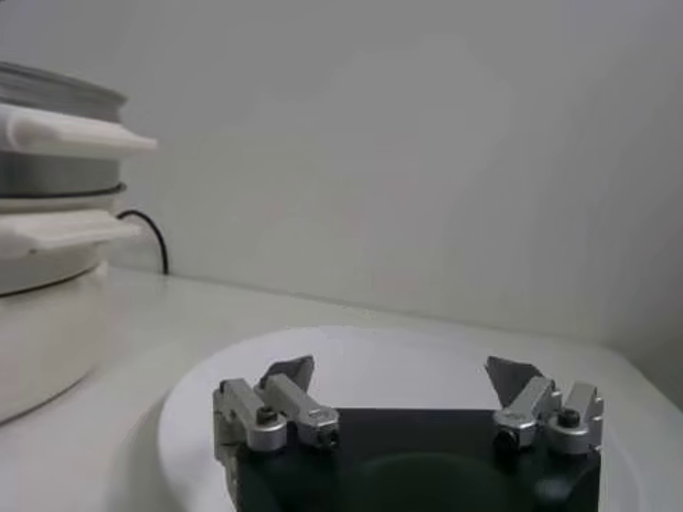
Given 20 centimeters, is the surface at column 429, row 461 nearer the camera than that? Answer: Yes
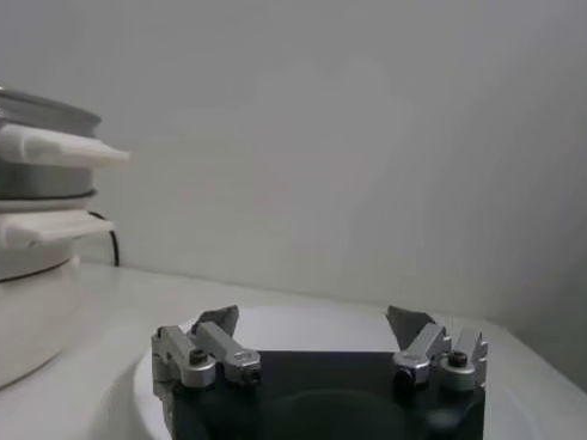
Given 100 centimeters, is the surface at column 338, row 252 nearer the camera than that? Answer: Yes
